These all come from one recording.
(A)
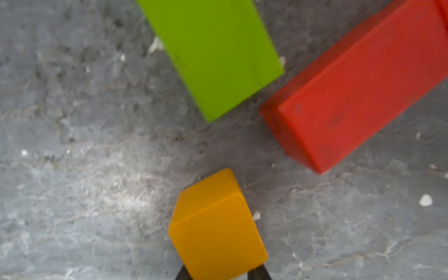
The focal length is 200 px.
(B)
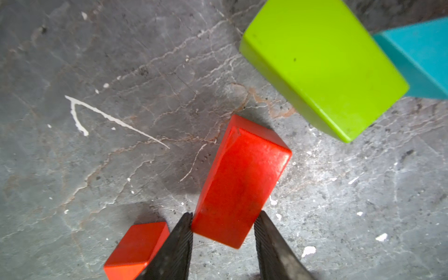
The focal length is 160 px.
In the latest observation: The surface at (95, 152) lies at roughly 10.7 cm from the camera.
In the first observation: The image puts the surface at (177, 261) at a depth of 10.3 cm.
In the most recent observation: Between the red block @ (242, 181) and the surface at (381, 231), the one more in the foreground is the red block @ (242, 181).
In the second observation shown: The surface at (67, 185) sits 11.5 cm from the camera.
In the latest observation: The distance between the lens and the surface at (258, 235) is 7.8 cm.
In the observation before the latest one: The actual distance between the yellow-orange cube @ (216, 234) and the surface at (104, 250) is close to 7.0 cm.
